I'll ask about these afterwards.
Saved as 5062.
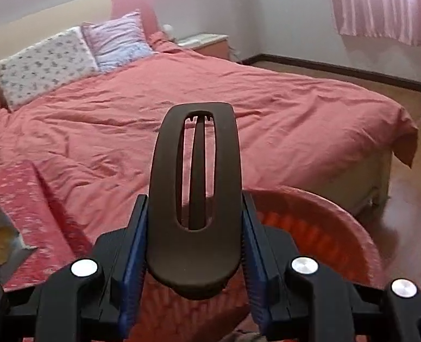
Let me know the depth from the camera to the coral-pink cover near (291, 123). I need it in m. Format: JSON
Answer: {"result_m": 1.00}
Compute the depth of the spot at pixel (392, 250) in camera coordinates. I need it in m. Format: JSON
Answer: {"result_m": 1.03}
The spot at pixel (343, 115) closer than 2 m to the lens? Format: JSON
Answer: {"result": true}
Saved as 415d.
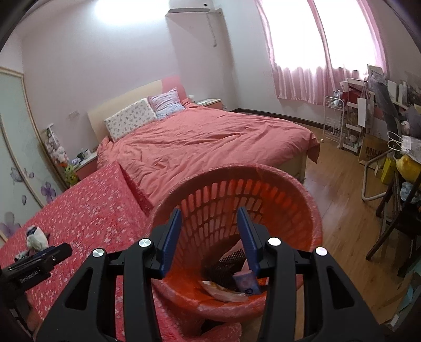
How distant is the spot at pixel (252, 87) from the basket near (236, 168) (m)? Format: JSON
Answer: {"result_m": 2.71}
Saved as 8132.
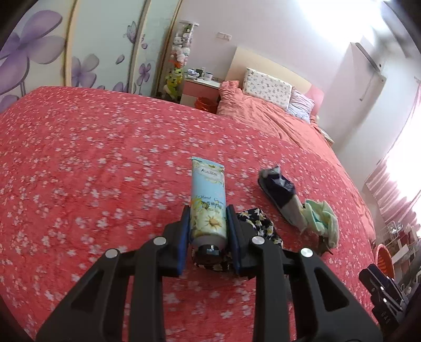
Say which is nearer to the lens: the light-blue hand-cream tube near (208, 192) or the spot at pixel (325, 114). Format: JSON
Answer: {"result": "light-blue hand-cream tube near (208, 192)"}
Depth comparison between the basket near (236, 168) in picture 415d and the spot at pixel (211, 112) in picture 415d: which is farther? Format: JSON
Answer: {"result": "spot at pixel (211, 112) in picture 415d"}
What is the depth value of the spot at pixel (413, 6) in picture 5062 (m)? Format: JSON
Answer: {"result_m": 1.62}
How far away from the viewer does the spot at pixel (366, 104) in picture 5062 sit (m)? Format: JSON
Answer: {"result_m": 1.01}
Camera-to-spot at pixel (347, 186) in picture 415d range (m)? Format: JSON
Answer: {"result_m": 0.95}
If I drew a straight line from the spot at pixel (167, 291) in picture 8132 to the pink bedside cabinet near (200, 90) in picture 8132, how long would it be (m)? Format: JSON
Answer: {"result_m": 1.87}
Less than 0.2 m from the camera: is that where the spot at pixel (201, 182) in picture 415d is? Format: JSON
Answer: {"result": false}
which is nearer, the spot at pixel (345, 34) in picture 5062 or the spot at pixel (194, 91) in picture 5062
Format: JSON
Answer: {"result": "spot at pixel (194, 91) in picture 5062"}
